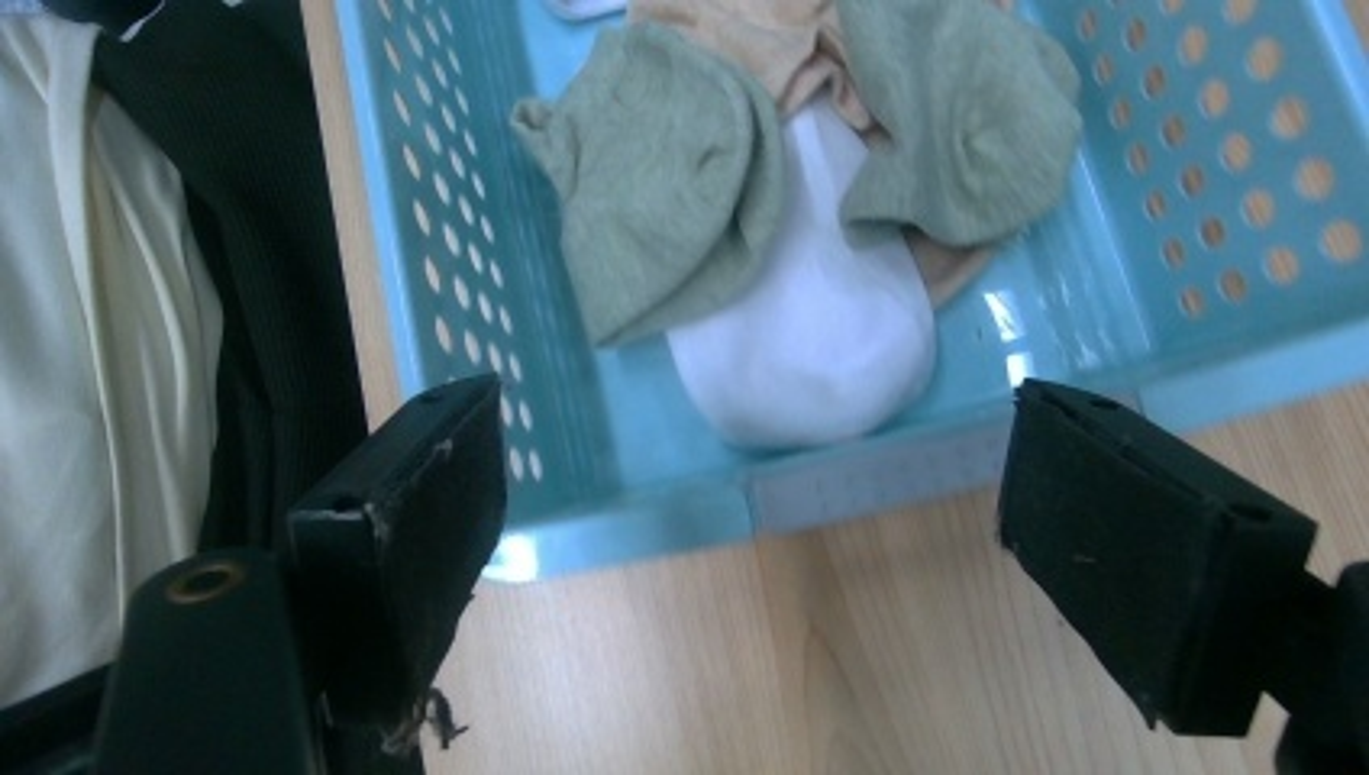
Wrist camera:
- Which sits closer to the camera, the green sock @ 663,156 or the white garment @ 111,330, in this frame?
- The green sock
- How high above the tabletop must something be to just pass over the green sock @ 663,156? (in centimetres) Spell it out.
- Five centimetres
